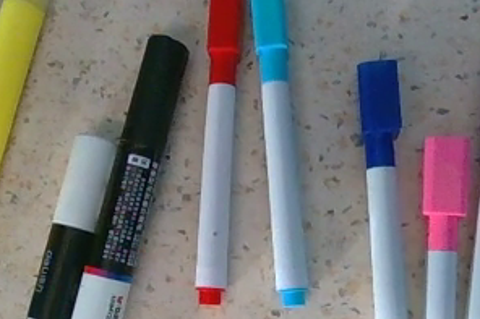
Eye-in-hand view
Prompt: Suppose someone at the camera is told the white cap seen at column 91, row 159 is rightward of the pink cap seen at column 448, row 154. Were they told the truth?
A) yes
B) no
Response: B)

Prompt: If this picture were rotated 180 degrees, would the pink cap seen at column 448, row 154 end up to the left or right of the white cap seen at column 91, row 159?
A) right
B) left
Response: B)

